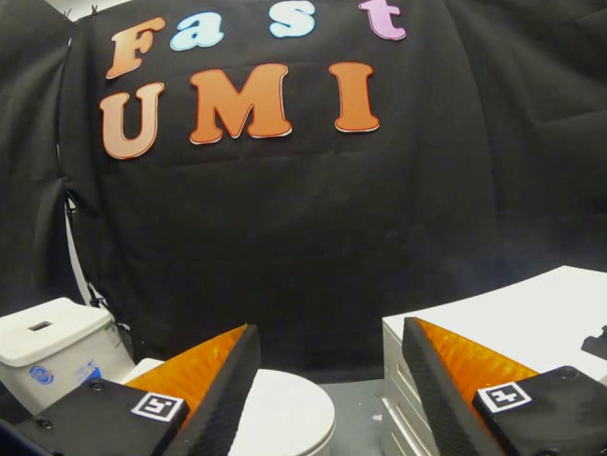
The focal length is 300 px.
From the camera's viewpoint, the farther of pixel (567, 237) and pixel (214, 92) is pixel (214, 92).
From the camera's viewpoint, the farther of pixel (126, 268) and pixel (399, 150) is pixel (126, 268).
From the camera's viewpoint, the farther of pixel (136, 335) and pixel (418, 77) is pixel (136, 335).
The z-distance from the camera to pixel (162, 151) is 114.0 cm.
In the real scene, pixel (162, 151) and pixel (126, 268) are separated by 68.2 cm, point to point.
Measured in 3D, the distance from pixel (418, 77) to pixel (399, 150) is 40.2 cm.
